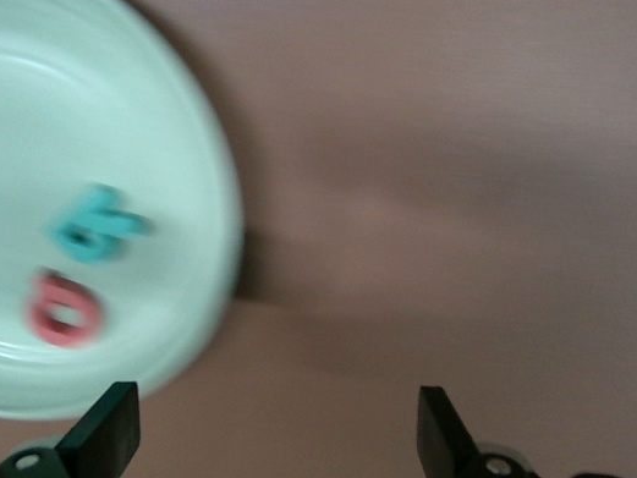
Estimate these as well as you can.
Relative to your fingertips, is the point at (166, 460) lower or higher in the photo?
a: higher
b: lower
b
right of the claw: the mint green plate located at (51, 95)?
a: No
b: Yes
a
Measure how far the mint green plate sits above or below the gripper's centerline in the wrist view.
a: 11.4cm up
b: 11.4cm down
a
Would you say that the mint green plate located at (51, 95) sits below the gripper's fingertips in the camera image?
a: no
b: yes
a
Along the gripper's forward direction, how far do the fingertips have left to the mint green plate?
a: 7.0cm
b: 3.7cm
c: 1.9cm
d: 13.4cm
b
